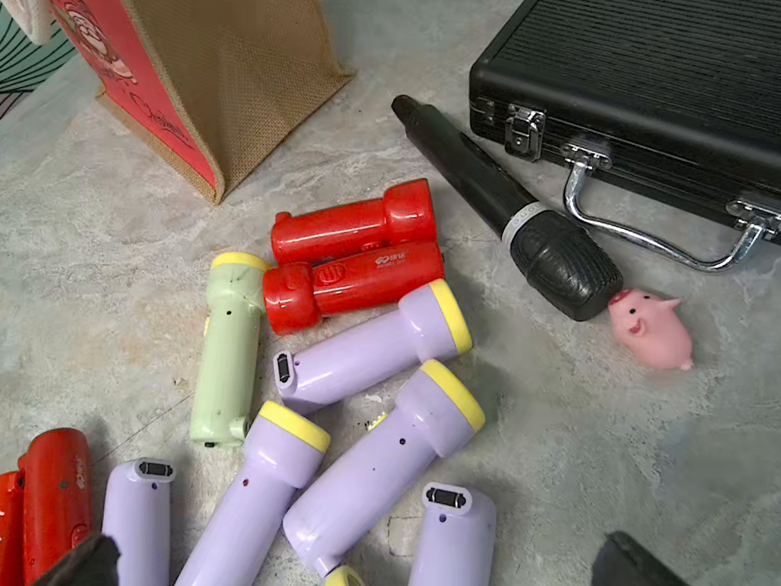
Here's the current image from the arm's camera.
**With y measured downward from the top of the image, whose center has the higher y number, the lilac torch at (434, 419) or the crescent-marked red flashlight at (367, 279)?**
The lilac torch

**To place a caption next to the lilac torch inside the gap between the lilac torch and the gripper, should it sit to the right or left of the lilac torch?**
Left

